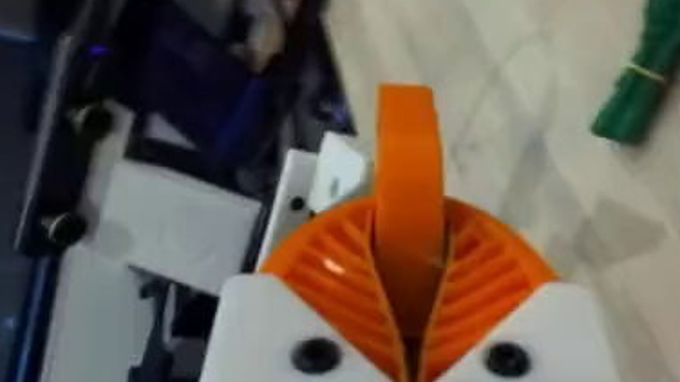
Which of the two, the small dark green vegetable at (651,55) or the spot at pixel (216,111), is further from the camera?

It would be the spot at pixel (216,111).

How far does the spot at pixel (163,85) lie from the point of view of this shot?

1.249 metres.

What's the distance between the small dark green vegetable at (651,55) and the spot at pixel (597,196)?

It comes to 0.093 metres.

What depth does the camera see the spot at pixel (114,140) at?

It's roughly 0.379 metres from the lens.

